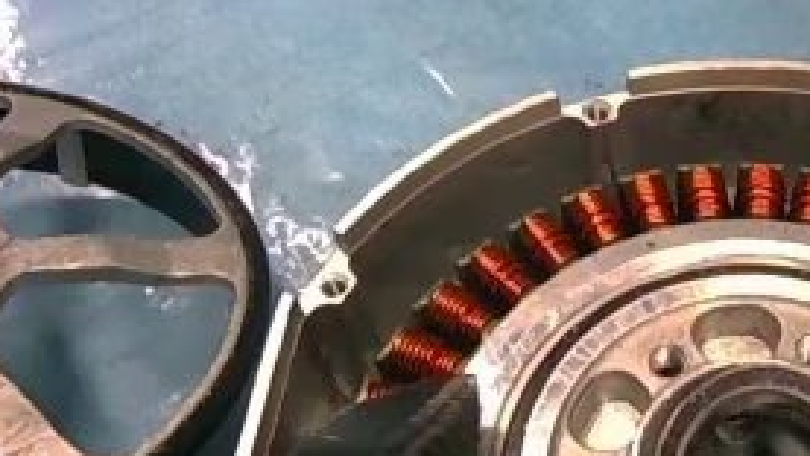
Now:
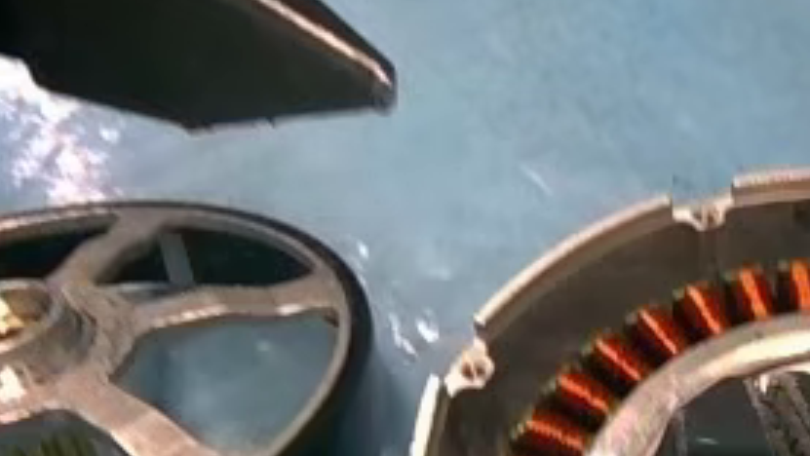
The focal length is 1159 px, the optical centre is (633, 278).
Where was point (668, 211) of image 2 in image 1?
[556, 105]
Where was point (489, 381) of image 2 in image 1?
[351, 296]
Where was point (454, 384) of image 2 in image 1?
[310, 300]
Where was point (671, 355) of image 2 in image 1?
[555, 267]
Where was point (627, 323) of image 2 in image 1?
[509, 231]
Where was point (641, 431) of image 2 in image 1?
[517, 352]
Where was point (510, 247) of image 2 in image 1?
[404, 147]
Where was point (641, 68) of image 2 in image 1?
out of view
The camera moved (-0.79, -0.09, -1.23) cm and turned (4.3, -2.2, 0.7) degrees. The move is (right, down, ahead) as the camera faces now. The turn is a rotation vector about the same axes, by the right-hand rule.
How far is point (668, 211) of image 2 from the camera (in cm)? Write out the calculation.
Match in image 1: (556, 105)
Lens distortion: small
Without the rotation = (556, 105) rotated by (-4.3, 2.2, -0.7) degrees = (600, 194)
Parallax in x = 600 − 668 = -68 px
Pixels from centre = 600 − 633 = -33 px
Depth = (focal length × move right − pixels from centre × move ahead) ÷ parallax = (1159 × (-0.79) − (-33) × (-1.23)) ÷ (-68) = (-915.61 − 40.59) ÷ (-68) = -956.2 ÷ (-68) = 14.1 cm
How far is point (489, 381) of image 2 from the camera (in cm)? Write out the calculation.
Match in image 1: (351, 296)
Lens distortion: small
Without the rotation = (351, 296) rotated by (-4.3, 2.2, -0.7) degrees = (397, 386)
Parallax in x = 397 − 489 = -92 px
Pixels from centre = 397 − 633 = -236 px
Depth = (focal length × move right − pixels from centre × move ahead) ÷ parallax = (1159 × (-0.79) − (-236) × (-1.23)) ÷ (-92) = (-915.61 − 290.28) ÷ (-92) = -1205.89 ÷ (-92) = 13.1 cm
